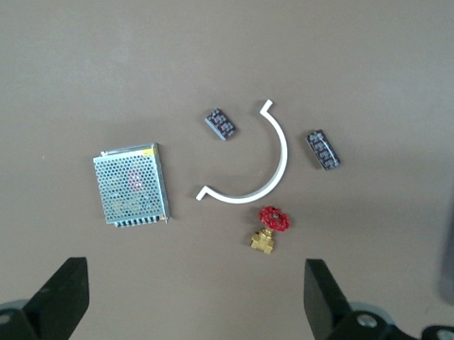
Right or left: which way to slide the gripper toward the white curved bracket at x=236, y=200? Right.
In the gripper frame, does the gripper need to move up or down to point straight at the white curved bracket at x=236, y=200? Down.
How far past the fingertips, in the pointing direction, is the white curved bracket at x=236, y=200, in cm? 43.0 centimetres.
